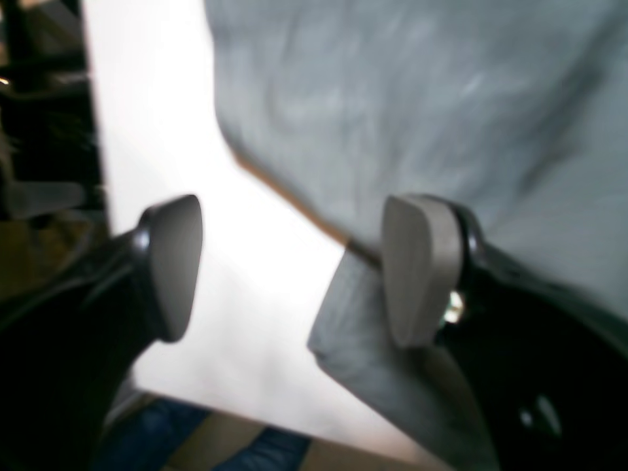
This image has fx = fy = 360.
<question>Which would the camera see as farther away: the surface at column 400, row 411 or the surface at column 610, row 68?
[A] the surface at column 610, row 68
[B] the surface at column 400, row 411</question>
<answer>B</answer>
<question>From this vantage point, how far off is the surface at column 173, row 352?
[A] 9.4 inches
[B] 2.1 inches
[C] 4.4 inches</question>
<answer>A</answer>
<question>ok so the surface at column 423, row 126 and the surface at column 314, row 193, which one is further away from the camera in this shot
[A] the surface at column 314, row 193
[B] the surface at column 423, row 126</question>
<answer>A</answer>
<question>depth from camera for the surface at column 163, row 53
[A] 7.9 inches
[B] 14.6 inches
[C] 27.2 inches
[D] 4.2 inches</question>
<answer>A</answer>
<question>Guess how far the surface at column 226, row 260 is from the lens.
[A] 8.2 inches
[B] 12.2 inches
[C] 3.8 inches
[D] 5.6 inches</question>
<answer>A</answer>
